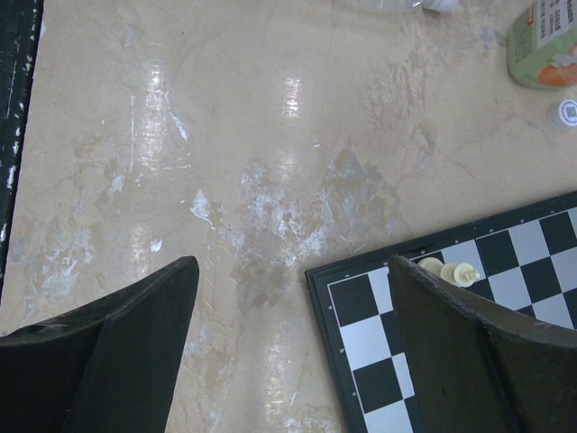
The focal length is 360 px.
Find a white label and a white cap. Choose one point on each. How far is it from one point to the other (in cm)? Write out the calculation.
White label: at (555, 18), depth ≈ 30.6 cm
White cap: at (562, 112), depth ≈ 36.2 cm
Gap in the image plane ≈ 8.0 cm
Depth gap = 36.2 - 30.6 = 5.6 cm
Distance = √(gap in the image plane² + depth gap²) = √(8.0² + 5.6²) = 9.8 cm
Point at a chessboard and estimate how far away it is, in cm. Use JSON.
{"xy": [521, 250], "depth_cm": 32.3}
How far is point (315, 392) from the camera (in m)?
0.296
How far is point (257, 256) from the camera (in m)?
0.300
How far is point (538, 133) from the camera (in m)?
0.367
